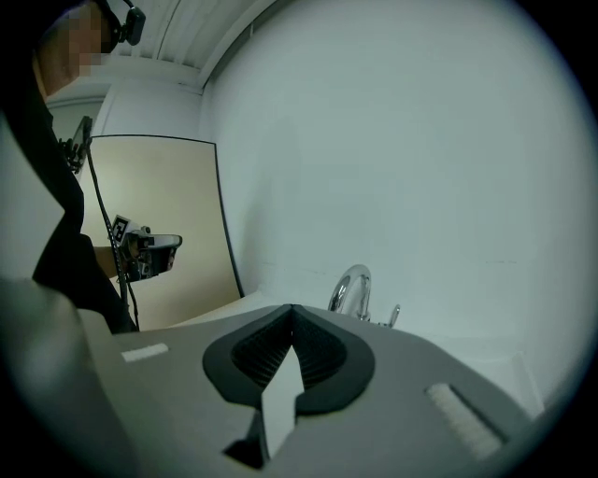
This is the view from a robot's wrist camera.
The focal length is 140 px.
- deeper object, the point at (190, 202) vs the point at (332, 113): The point at (190, 202)
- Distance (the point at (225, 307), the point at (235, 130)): 997 millimeters
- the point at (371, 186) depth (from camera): 336 millimeters
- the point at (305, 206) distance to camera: 482 millimeters
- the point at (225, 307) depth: 584 millimeters
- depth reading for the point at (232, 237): 863 millimeters
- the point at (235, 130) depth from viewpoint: 705 millimeters
